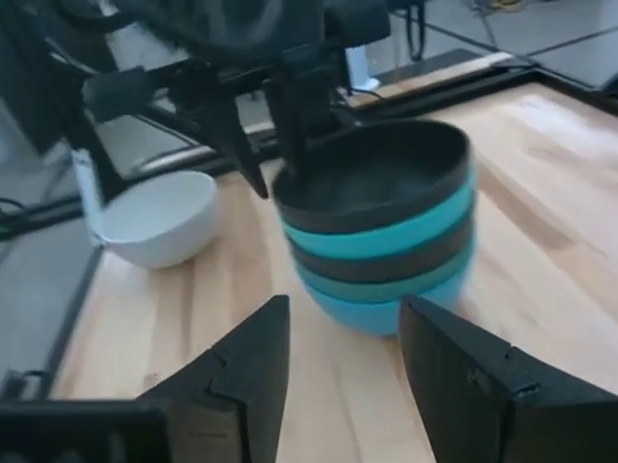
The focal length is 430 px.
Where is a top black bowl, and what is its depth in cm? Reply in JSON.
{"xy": [385, 170], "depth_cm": 35.3}
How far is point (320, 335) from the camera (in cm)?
39.0
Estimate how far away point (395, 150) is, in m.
0.346
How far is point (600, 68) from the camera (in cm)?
265.5
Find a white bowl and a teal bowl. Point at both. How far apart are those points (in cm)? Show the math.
White bowl: at (170, 202), depth ≈ 58.3 cm
Teal bowl: at (370, 318), depth ≈ 30.6 cm
Difference across the image ≈ 25.6 cm
Depth difference = 58.3 − 30.6 = 27.7 cm
Distance = √(difference across the image² + depth difference²) = √(25.6² + 27.7²) = 37.7 cm
